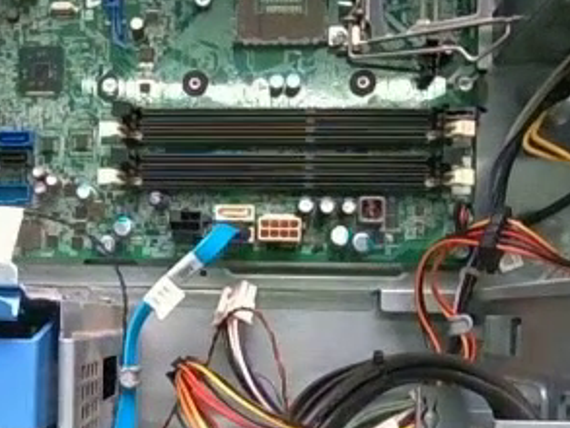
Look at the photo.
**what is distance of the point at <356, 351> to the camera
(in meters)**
0.359 meters.

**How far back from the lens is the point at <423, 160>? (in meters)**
0.353 meters.

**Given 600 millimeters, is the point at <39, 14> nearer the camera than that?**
Yes.

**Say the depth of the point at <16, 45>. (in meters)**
0.362 meters.

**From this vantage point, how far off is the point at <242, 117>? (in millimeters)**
354 millimeters.

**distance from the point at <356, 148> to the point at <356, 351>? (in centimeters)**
9.2 centimeters.

